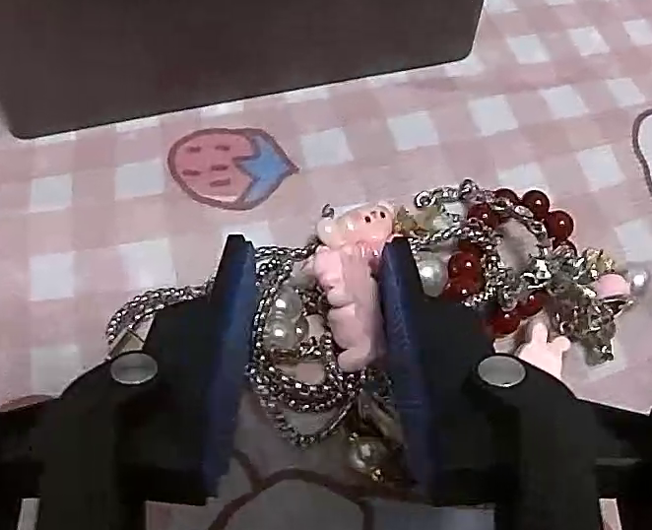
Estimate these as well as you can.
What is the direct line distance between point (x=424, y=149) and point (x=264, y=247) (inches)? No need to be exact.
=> 2 inches or so.
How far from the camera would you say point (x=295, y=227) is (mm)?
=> 144 millimeters.
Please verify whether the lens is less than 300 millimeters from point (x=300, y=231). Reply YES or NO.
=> YES.
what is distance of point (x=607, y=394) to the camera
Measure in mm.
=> It's about 126 millimeters away.
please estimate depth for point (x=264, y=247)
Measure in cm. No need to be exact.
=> That's 14 centimeters.
